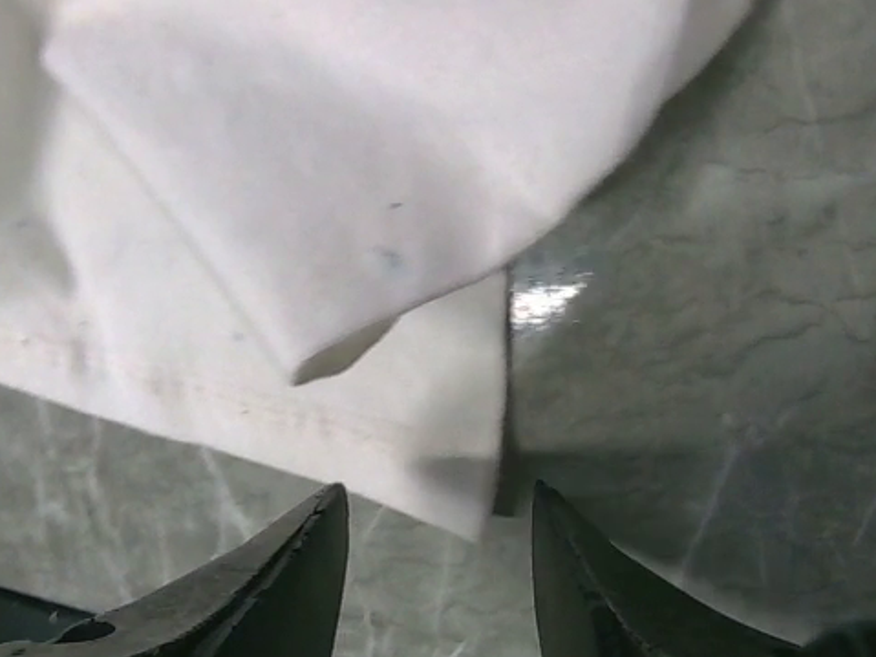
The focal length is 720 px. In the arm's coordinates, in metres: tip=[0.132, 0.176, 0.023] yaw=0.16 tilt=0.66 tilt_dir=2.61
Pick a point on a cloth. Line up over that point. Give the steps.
Cloth: at (128, 246)
Where the gripper would land: (473, 474)
Error right in the picture ~ -0.102 m
Error up in the picture ~ 0.039 m
Picture right, in the arm's axes = (cos(yaw), sin(yaw)) = (cos(0.16), sin(0.16)) = (0.987, 0.159)
Picture up, in the arm's axes = (-sin(yaw), cos(yaw)) = (-0.159, 0.987)
Move = error right * picture right + error up * picture up = -0.102 * (0.987, 0.159) + 0.039 * (-0.159, 0.987) = (-0.107, 0.022) m
Target = tip + move = (0.132, 0.176) + (-0.107, 0.022) = (0.025, 0.198) m
Distance to move = sqrt((-0.107)**2 + 0.022**2) = 0.109 m
Already lined up (within 0.02 m)? 0.109 >= 0.02, so no
